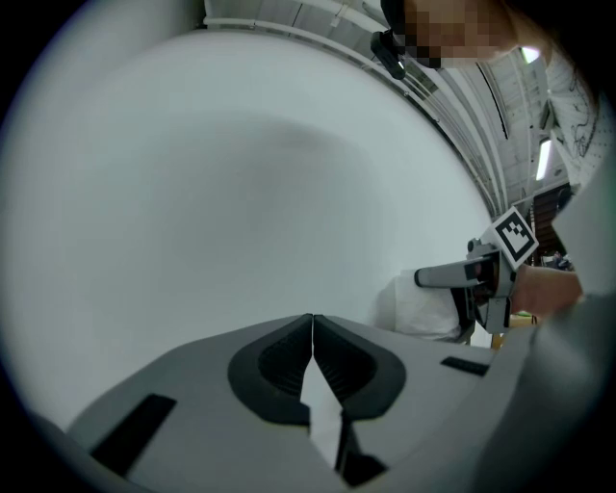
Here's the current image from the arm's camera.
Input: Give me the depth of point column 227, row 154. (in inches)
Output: It's about 6.7 in away.
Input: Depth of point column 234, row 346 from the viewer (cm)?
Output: Maybe 5.7 cm.
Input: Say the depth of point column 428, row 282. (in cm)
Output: The camera is 16.7 cm from point column 428, row 282.
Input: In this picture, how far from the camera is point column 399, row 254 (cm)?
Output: 24.6 cm or so.
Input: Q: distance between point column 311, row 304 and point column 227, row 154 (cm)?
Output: Looks like 23.4 cm.
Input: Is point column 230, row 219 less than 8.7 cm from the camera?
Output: no
